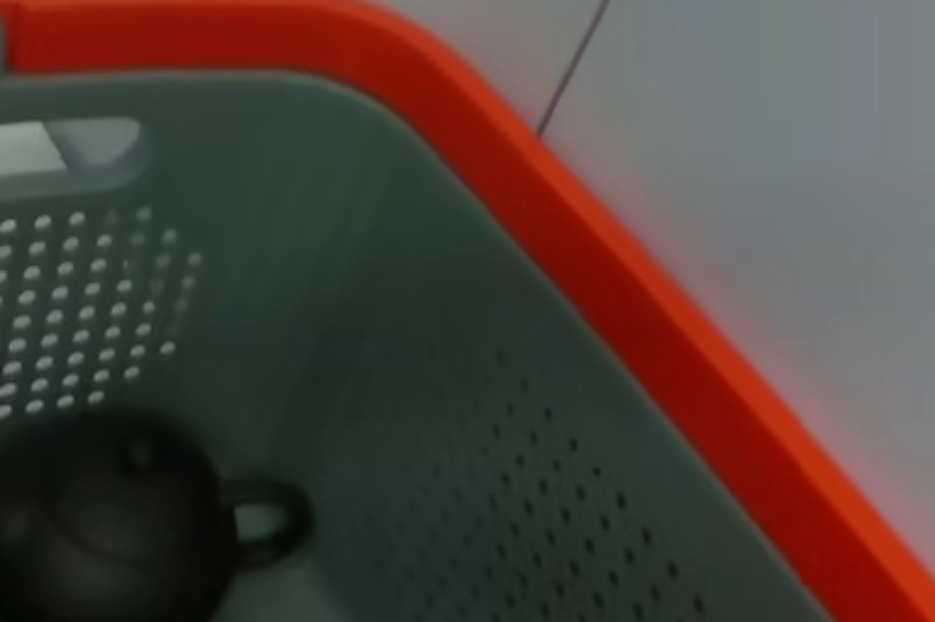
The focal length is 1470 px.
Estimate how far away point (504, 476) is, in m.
0.405
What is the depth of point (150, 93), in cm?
39.5
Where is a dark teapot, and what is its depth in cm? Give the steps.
Location: (125, 537)
Opposite edges: (7, 621), (204, 453)
Size in pixels = sqrt((204 - 7)^2 + (621 - 453)^2) = 259 px
Actual size ≈ 7.2 cm
Depth = focal length * actual size / size in pixels = 1470 * 7.2 / 259 = 40.9 cm
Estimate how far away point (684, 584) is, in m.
0.355
